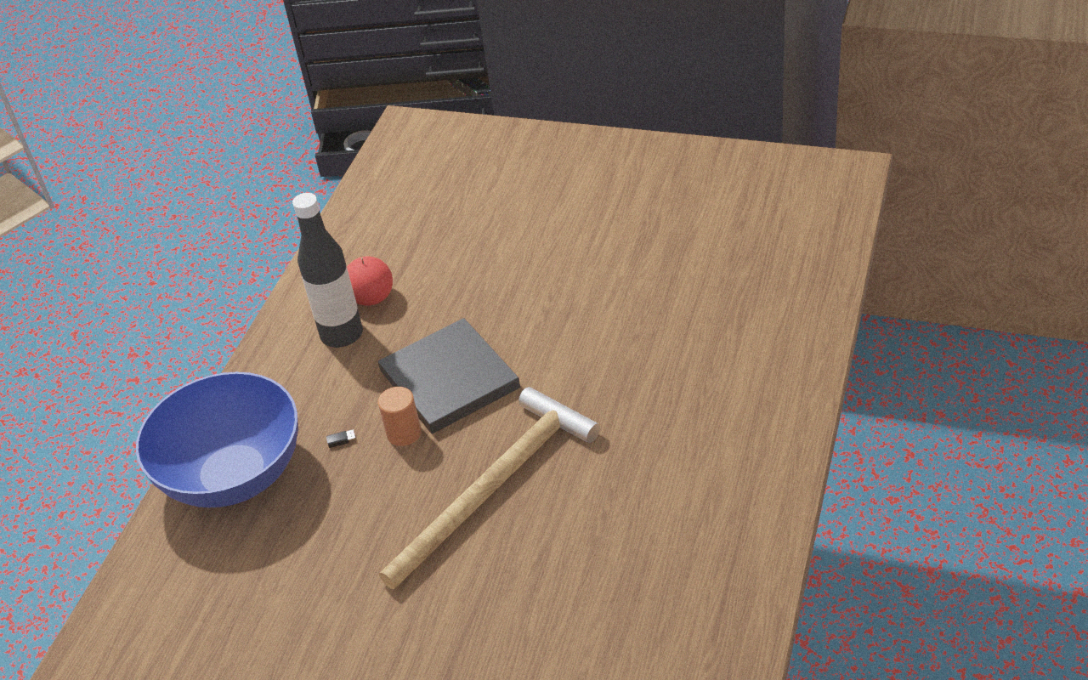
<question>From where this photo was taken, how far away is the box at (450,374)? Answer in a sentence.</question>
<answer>From where the picture was taken, the box at (450,374) is about 6.0 ft away.</answer>
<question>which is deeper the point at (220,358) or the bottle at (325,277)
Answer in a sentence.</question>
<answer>Of the point at (220,358) and the bottle at (325,277), the one farther from the camera is the point at (220,358).</answer>
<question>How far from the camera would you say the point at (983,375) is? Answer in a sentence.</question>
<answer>In camera coordinates, the point at (983,375) has a depth of 9.5 ft.</answer>
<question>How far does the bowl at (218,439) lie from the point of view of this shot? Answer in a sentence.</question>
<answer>Looking through the camera, the bowl at (218,439) is about 5.9 ft away.</answer>
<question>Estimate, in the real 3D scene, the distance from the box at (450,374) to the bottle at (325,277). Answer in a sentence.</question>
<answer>The estimated distance from the bottle at (325,277) to the box at (450,374) is 0.7 ft.</answer>
